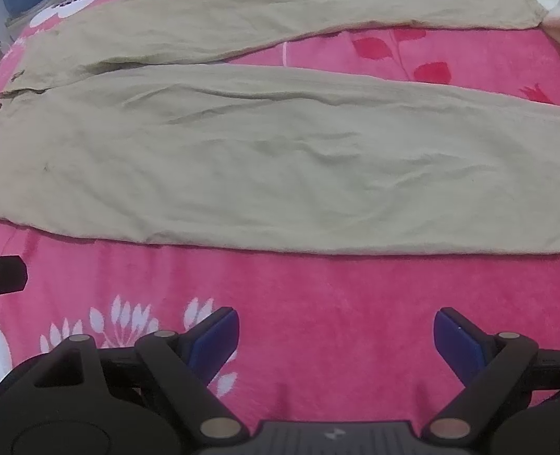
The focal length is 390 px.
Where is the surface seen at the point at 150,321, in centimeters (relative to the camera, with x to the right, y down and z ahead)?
(-9.5, 6.7, 26.7)

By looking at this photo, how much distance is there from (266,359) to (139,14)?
52.3 centimetres

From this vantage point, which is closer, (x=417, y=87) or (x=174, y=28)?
(x=417, y=87)

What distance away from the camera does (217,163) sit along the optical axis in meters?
0.321

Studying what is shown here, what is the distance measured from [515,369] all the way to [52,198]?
0.399 m

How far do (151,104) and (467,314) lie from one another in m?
0.351

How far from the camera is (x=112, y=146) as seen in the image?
1.193 feet

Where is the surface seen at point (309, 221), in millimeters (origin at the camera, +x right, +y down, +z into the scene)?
(21, -5, 278)

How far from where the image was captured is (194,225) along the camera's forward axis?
295mm

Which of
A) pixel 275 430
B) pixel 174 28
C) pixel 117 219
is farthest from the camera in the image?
pixel 174 28

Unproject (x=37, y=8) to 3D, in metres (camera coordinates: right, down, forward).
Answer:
(-1.014, -0.867, 1.171)

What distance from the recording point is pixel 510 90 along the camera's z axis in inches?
12.24

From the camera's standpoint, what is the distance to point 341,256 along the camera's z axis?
264 mm

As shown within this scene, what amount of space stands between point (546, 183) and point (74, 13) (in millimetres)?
795

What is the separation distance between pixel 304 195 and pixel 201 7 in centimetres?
35.8

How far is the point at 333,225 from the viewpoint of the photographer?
0.272 m

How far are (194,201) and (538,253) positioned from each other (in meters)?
0.262

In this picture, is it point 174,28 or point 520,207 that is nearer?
point 520,207

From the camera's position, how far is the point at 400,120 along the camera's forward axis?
30.6 centimetres

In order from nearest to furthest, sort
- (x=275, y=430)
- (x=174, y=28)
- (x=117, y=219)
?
(x=275, y=430) → (x=117, y=219) → (x=174, y=28)

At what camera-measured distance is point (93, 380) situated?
7.1 cm

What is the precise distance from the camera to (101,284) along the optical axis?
0.290 meters

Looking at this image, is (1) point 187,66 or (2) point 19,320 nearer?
(2) point 19,320
